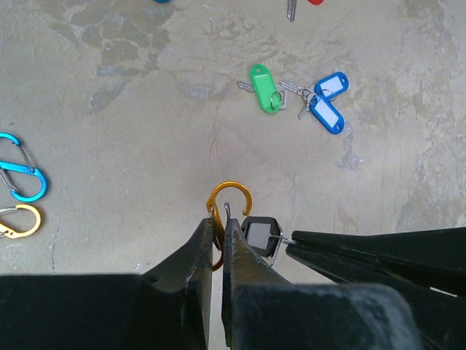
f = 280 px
which is nearer, the blue clip seen at 28,169 or the blue tag seen at 321,107 The blue clip
Out of the orange carabiner seen at 219,231 and the green-tagged key seen at 269,98, which is closer in? The orange carabiner
Longest visible extent of the blue tag seen at 321,107? 48 millimeters
how big is the green-tagged key seen at 269,98 lengthwise 48 millimeters
